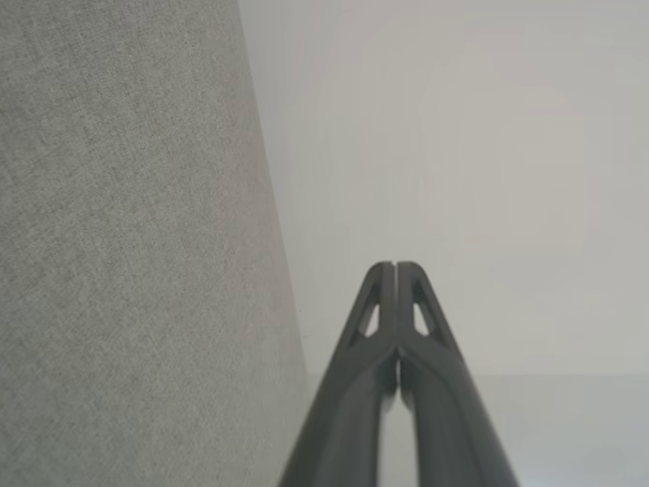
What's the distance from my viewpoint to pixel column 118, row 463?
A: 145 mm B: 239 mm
B
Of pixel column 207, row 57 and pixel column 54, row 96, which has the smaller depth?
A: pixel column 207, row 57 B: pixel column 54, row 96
B
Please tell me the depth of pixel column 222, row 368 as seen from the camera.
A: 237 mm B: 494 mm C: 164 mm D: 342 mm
D
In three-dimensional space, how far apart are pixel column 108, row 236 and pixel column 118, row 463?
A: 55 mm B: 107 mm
B
